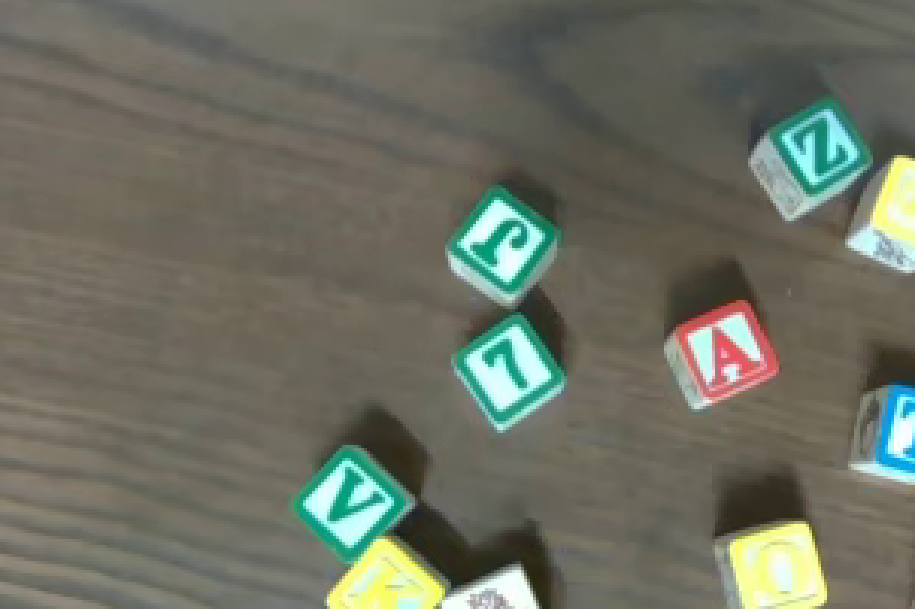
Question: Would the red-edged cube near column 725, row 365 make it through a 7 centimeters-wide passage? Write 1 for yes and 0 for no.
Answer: 1

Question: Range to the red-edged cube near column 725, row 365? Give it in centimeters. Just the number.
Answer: 35.2

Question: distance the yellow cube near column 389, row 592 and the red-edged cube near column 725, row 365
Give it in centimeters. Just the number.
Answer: 14.2

